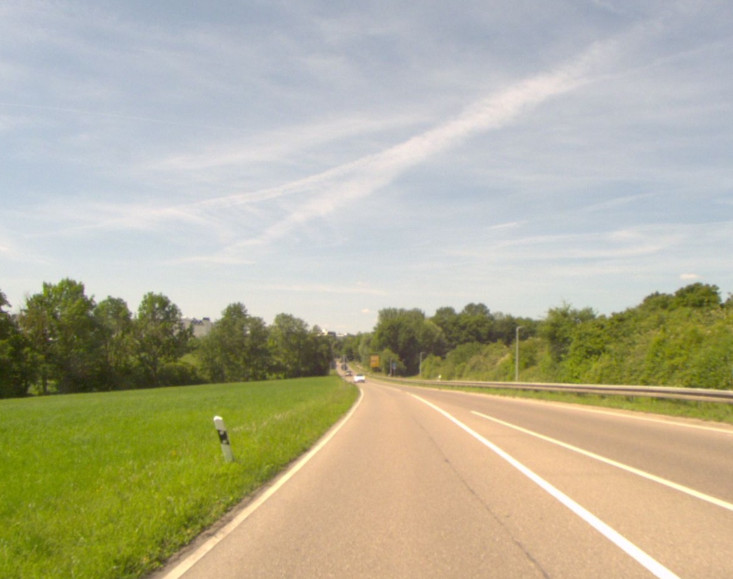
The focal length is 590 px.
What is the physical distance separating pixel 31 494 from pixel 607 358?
88.4 ft

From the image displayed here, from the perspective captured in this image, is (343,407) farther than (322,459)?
Yes

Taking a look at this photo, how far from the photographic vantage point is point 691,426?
13442mm

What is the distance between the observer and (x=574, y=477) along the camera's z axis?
8322mm

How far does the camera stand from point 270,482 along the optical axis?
9.05m

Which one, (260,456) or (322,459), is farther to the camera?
(322,459)

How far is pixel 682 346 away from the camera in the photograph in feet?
74.6

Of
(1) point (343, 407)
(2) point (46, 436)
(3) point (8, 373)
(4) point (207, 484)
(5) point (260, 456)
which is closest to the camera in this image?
(4) point (207, 484)

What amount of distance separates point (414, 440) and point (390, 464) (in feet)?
11.2

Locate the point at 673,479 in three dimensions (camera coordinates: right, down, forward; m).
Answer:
(4.42, 2.70, 7.82)

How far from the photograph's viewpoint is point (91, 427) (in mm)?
18603

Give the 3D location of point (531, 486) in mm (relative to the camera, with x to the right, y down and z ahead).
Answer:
(2387, 2802, 7924)

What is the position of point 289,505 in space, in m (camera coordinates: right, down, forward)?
(-0.98, 2.84, 7.47)

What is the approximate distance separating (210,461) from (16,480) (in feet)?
10.4

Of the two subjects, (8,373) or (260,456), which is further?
(8,373)

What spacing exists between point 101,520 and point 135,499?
1766 millimetres

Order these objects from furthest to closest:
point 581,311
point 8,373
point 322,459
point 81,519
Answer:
point 8,373 > point 581,311 > point 322,459 > point 81,519

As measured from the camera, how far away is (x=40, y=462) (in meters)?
12.2

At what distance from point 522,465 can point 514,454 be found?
1.19m

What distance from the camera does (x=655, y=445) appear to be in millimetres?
10996

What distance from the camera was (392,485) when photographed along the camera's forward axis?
8.48 m

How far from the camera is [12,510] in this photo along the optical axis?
25.3ft

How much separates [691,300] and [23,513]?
1418 inches
